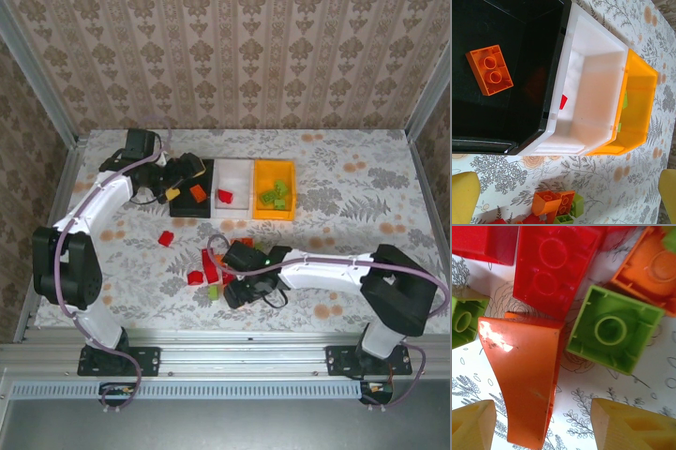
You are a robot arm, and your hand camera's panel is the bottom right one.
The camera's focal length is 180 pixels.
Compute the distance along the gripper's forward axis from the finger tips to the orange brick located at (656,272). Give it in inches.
0.5 inches.
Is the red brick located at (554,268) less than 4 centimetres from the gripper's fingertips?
No.
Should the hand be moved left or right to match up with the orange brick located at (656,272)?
Right.
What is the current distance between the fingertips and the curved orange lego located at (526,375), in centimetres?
2.2 centimetres.
